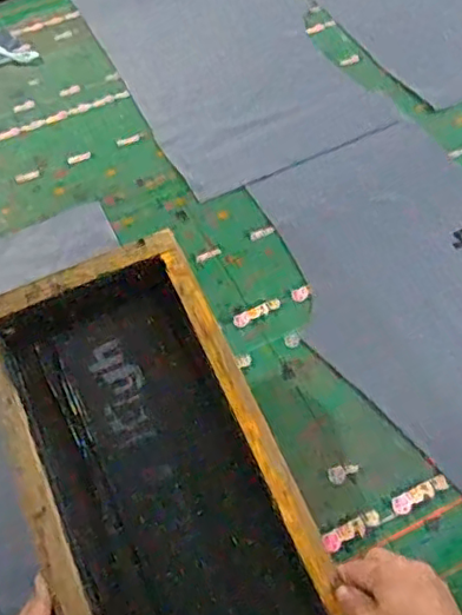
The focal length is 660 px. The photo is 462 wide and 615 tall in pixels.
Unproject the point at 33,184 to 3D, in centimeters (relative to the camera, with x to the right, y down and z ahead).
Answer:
(-28.1, -17.5, 91.1)

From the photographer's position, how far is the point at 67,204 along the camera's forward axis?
88.5 cm

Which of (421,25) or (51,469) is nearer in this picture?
(51,469)

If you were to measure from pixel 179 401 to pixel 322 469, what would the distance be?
0.514 ft

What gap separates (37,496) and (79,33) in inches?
33.99

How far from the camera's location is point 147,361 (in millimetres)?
646

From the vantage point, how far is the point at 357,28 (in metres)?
1.485

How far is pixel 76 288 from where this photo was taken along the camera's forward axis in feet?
2.082

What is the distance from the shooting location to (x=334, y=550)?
0.629 m

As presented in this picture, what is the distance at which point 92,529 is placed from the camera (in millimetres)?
582

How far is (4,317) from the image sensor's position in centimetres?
60.5

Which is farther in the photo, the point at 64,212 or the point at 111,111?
the point at 111,111

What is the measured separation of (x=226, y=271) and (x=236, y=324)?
0.250ft

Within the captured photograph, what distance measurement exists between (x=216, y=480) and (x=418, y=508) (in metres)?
0.198

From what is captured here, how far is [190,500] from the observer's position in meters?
0.605

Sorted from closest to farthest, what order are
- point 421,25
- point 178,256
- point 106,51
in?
1. point 178,256
2. point 106,51
3. point 421,25

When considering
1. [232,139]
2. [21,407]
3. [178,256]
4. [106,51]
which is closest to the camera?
[21,407]

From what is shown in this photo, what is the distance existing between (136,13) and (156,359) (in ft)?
2.417

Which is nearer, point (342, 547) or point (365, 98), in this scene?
point (342, 547)

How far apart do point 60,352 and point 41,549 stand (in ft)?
0.576

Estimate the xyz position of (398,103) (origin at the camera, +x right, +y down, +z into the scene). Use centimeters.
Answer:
(24.8, -30.6, 98.1)

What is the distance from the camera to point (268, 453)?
582mm

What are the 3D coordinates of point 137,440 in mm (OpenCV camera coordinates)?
(-89, 123, 623)
